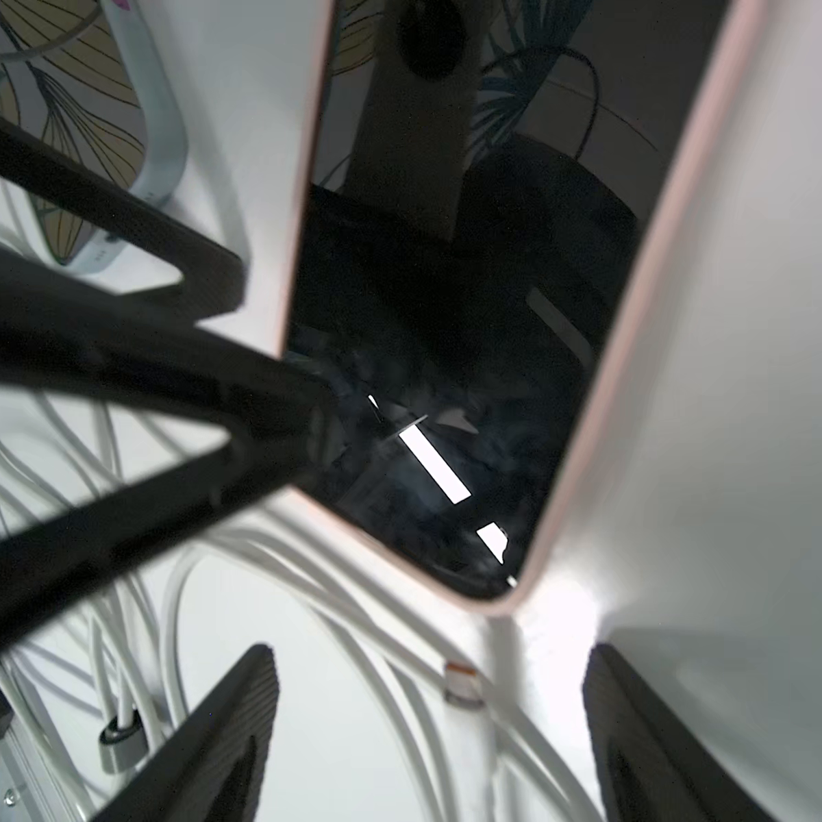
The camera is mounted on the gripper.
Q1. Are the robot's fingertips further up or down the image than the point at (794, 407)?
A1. down

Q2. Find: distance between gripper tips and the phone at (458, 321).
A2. about 7cm

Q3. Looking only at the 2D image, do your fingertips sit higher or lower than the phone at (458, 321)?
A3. lower

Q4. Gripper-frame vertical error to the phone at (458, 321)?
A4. 6cm up

